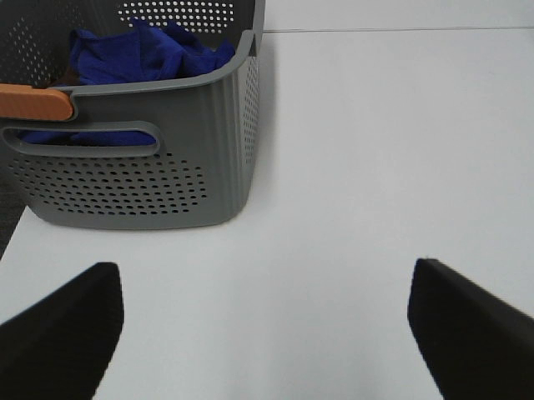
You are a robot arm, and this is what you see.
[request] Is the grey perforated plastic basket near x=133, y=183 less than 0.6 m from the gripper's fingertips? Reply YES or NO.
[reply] YES
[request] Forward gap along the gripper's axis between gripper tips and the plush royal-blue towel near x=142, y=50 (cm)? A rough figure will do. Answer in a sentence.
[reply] The fingertips would draw level with the plush royal-blue towel near x=142, y=50 after a forward move of 36 cm.
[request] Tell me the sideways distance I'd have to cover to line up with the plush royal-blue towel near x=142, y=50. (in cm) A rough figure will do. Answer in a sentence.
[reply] I need to move sideways to line up with the plush royal-blue towel near x=142, y=50, and the move is 13 cm to the left.
